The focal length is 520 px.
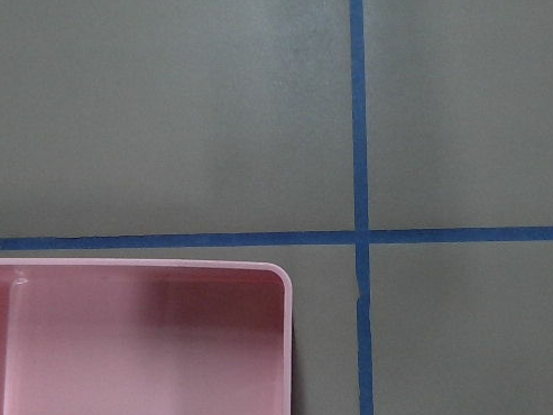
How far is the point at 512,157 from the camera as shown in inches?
15.31

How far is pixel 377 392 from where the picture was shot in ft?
1.23

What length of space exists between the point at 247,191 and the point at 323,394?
0.16 meters

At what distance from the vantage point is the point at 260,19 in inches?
16.62

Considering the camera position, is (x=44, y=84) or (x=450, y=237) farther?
(x=44, y=84)

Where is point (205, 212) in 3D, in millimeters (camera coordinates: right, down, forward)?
(-55, 4, 405)

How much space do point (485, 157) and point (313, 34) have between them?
16.2cm

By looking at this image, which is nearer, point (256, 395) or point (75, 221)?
point (256, 395)

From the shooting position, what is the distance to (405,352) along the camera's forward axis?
0.38 m

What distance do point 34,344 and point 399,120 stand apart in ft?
1.10

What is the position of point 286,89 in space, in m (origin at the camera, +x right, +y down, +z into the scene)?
(0.008, -0.093, 0.412)

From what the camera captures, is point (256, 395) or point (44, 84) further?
point (44, 84)

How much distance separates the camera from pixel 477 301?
37.7 centimetres

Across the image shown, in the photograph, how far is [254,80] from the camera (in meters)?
0.42

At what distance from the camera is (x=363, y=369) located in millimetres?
378

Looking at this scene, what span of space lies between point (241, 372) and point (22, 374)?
6.88 inches

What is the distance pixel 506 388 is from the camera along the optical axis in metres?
0.37

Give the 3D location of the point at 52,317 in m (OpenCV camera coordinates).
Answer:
(-0.178, 0.088, 0.404)

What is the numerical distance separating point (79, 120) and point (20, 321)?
169 millimetres

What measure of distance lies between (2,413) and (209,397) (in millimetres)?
166

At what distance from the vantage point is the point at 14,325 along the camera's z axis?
0.41 m
